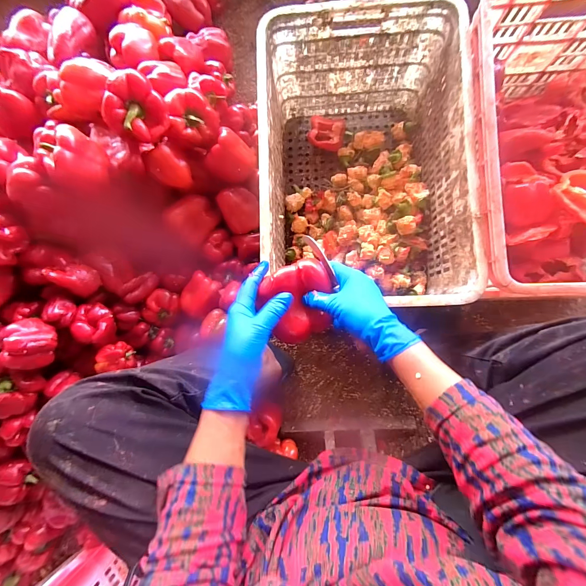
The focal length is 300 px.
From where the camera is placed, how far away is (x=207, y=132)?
0.61m

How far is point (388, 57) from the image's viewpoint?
615 millimetres

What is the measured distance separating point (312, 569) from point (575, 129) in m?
0.84

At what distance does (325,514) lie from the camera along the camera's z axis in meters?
0.34

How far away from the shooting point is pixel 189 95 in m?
0.57

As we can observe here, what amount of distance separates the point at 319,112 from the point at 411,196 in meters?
0.34

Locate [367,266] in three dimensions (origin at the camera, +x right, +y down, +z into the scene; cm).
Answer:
(16.4, -5.8, 65.8)

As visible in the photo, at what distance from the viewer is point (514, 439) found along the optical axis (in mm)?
266

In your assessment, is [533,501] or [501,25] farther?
[501,25]

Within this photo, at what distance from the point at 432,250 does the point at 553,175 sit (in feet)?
0.80

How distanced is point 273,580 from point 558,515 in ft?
0.76

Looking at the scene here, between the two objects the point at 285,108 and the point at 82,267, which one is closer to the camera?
the point at 82,267

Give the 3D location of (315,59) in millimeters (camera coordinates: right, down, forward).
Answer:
(46, -484, 620)

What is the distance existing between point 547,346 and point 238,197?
0.60 meters

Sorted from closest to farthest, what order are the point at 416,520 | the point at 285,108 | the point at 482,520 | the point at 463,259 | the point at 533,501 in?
the point at 533,501 → the point at 482,520 → the point at 416,520 → the point at 463,259 → the point at 285,108

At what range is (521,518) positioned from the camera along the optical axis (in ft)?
0.80

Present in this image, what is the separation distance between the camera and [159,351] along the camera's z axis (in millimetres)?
684

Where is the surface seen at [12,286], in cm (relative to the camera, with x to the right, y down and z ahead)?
(-56.9, -1.3, 60.7)

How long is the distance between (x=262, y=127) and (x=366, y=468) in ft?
1.79

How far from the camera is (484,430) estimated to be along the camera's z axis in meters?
0.28

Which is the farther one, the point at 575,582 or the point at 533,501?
the point at 533,501

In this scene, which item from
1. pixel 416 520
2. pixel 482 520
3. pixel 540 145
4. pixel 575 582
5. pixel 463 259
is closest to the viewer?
pixel 575 582

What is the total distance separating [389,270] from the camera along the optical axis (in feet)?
2.22
